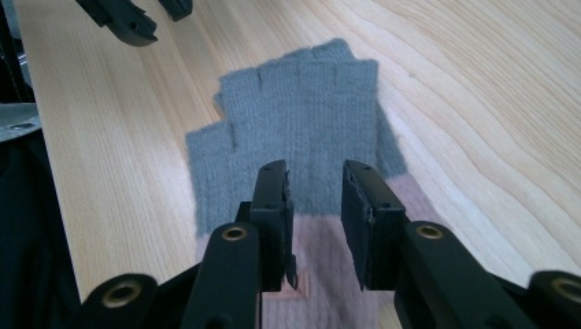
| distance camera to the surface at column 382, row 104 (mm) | 181 |
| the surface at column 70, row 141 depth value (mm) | 201 |
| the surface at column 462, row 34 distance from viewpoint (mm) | 192 |
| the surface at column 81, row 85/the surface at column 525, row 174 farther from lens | surface at column 81, row 85 |
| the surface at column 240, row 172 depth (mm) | 172 |
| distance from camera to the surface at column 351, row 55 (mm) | 192 |
